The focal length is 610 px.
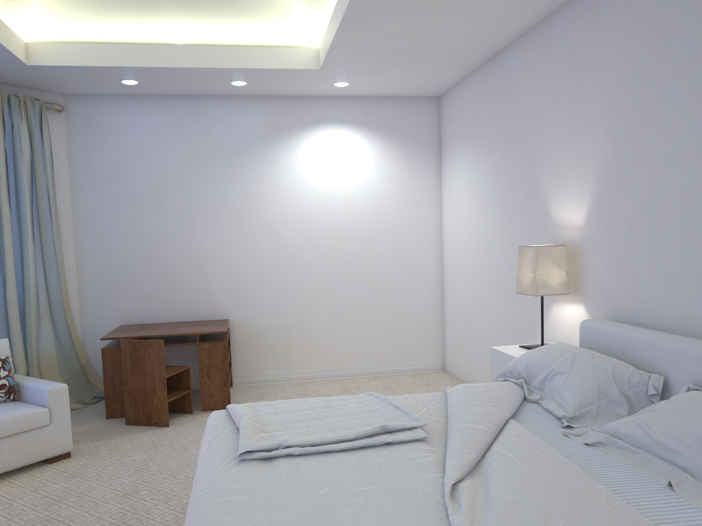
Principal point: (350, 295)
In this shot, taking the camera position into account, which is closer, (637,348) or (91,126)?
(637,348)

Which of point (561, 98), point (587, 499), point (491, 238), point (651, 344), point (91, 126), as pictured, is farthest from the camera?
point (91, 126)

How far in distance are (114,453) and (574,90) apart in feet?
11.1

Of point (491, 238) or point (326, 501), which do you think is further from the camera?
point (491, 238)

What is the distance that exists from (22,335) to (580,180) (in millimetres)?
4036

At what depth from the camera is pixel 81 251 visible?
16.5ft

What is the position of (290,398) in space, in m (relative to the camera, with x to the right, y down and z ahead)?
(-0.49, 0.82, 4.87)

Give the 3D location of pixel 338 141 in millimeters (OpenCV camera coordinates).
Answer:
(-112, -1357, 5337)

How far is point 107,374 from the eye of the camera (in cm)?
443

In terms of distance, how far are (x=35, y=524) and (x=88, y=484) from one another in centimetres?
45

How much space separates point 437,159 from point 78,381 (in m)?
3.62

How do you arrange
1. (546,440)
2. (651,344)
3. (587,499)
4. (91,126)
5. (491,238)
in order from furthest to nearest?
(91,126), (491,238), (651,344), (546,440), (587,499)

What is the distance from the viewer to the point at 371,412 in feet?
8.06

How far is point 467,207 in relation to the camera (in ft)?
16.1

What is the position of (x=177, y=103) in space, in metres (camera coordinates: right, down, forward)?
(-1.45, -1.61, 5.08)

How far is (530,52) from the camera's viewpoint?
3.74 m

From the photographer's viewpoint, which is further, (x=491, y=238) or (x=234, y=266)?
(x=234, y=266)

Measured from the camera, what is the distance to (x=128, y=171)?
5.05 metres

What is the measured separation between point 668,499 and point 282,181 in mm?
4194

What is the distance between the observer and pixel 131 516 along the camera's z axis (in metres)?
2.82

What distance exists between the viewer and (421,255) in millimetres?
5555

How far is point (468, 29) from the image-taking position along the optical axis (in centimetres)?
370

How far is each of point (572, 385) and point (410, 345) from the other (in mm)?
3149
